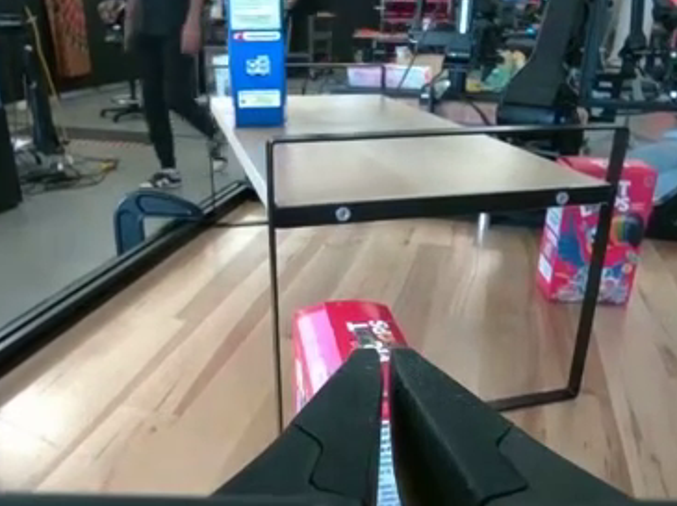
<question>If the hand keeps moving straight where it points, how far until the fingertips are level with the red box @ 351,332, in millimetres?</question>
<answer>Around 111mm forward.</answer>
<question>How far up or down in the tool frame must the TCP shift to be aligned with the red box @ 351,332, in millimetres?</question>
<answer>It's 44mm down in the gripper's frame.</answer>
